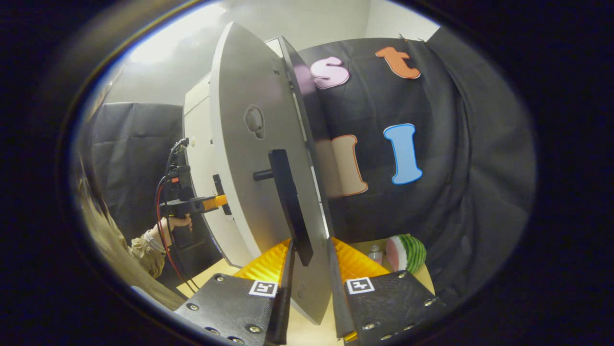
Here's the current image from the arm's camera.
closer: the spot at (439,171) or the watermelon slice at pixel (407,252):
The watermelon slice at pixel (407,252)
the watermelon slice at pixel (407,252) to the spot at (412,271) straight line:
10.1 centimetres
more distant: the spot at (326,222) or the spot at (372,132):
The spot at (372,132)
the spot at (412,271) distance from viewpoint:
36.9 centimetres
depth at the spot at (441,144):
45.6 centimetres
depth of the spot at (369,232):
64.5 centimetres
